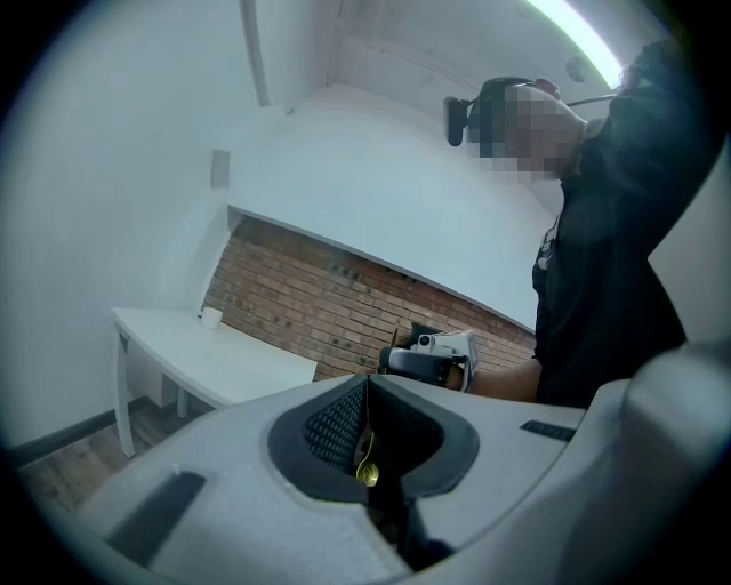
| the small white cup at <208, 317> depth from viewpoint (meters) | 0.67 |
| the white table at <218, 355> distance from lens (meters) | 0.55 |
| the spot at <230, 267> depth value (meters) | 0.92 |
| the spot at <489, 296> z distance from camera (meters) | 1.07 |
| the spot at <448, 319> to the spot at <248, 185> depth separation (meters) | 0.29 |
